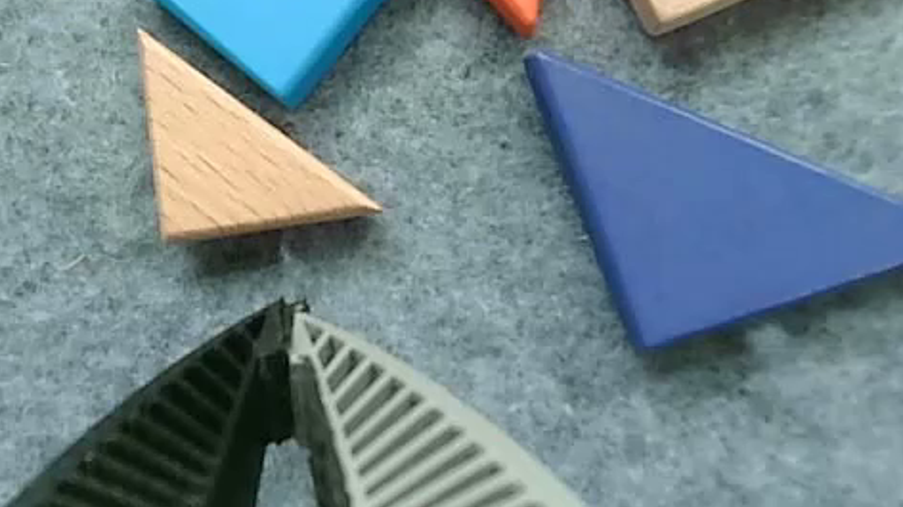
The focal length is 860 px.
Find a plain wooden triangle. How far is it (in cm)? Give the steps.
Location: (226, 152)
Edges: (173, 238), (261, 119)
Apparent size = sqrt((261 - 173)^2 + (238 - 119)^2) = 148 px
Actual size: about 2.3 cm
Depth = focal length * actual size / apparent size = 860 * 2.3 / 148 = 13.4 cm
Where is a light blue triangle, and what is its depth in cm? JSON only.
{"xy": [286, 4], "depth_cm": 13.4}
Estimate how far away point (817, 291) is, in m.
0.119
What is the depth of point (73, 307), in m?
0.145
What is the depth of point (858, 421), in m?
0.125
